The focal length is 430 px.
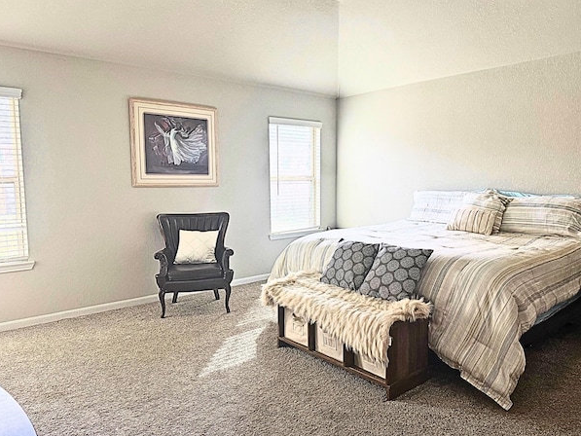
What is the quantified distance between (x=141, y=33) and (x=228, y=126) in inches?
56.6

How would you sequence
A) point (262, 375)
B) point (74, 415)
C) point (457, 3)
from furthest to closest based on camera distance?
1. point (457, 3)
2. point (262, 375)
3. point (74, 415)

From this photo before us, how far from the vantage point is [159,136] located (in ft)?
14.7

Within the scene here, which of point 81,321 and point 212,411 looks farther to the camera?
point 81,321

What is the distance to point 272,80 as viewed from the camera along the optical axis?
5.14 meters

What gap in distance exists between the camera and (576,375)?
108 inches

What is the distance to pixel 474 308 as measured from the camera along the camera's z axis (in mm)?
2544

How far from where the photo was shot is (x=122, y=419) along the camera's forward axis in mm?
2320

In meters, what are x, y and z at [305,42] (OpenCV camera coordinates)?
(0.16, -1.86, 4.53)

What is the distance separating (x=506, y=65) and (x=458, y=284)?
109 inches

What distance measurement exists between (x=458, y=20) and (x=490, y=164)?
1.51m

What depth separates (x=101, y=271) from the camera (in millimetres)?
4203

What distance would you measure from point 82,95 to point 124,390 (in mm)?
2725

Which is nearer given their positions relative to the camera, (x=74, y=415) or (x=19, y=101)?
(x=74, y=415)

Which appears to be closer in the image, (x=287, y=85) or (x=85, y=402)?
(x=85, y=402)

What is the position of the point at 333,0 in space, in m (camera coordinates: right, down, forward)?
(0.40, -2.01, 3.94)

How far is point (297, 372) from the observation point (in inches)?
112

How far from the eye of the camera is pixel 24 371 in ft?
9.53

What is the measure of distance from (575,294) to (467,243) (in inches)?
33.4

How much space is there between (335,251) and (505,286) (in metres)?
1.18

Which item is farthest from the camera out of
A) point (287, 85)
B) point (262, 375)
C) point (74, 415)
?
point (287, 85)

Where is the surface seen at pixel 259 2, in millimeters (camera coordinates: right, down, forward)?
(-272, -1884, 3734)

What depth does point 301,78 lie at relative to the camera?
5.23 meters
